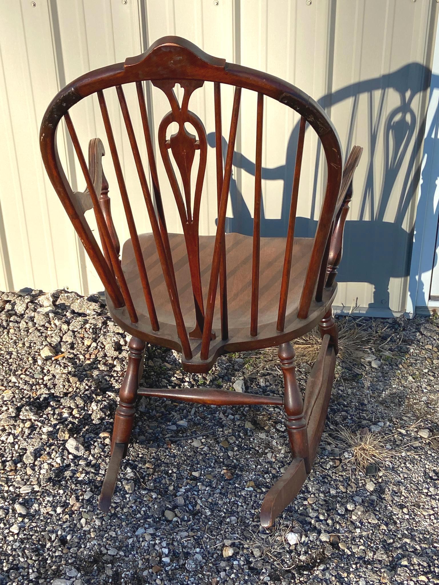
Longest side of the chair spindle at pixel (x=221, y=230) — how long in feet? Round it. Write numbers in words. two feet
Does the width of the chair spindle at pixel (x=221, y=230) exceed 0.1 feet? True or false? false
